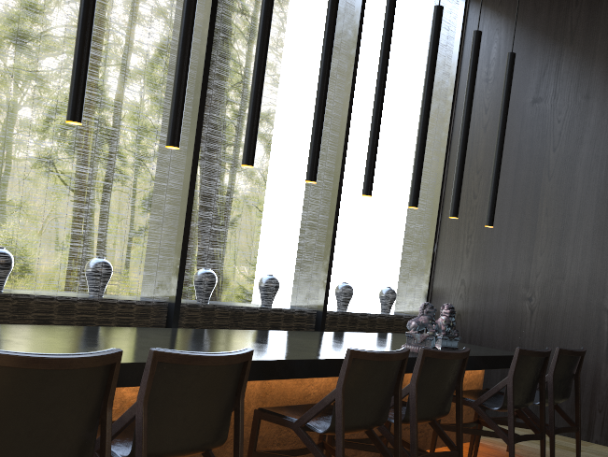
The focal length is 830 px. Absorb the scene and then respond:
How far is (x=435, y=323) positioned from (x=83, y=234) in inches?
83.6

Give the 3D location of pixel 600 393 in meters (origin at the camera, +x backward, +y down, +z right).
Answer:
(-6.44, 1.32, 2.38)

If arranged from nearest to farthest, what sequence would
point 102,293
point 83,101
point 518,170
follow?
point 83,101
point 102,293
point 518,170

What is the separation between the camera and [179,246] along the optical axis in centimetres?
530

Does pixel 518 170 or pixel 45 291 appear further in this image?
pixel 518 170

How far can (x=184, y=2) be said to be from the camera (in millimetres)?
3700

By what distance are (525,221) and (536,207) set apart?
0.50 ft

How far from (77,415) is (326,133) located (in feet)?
14.5

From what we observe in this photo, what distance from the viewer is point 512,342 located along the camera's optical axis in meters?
7.00

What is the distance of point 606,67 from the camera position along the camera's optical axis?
6.75 meters

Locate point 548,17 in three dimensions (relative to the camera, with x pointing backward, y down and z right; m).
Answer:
(-7.15, -1.81, 2.11)

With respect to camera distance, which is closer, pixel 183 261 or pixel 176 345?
pixel 176 345

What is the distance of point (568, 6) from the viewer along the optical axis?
7040 millimetres

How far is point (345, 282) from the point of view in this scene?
6700 mm

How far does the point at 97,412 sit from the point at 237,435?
0.60 metres

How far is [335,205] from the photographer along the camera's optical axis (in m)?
6.45

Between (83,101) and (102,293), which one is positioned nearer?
(83,101)

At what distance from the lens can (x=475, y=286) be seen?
7288 mm

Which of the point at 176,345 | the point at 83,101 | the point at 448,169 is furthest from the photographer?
the point at 448,169

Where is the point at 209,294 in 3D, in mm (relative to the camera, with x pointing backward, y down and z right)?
(-5665, 454, -641)

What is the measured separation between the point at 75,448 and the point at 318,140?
2343 millimetres

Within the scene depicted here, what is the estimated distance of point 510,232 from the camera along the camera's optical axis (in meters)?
7.13

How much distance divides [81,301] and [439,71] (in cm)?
430
